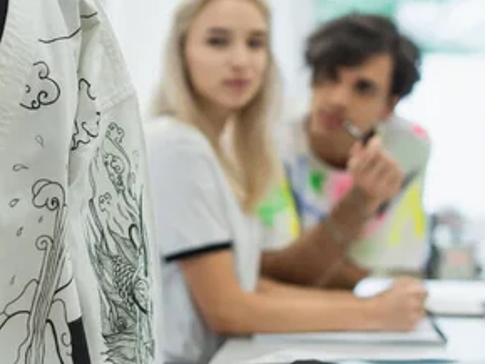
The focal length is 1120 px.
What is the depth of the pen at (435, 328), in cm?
215.2
